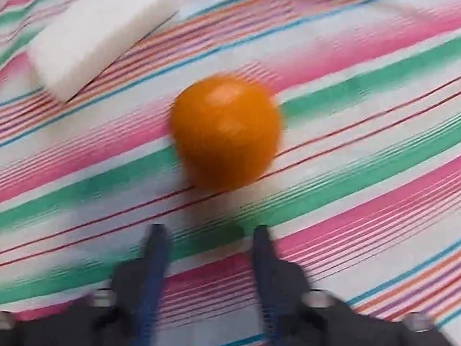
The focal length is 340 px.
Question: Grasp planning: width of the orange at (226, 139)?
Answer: 4.4 cm.

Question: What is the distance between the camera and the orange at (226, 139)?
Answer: 12.6 cm.

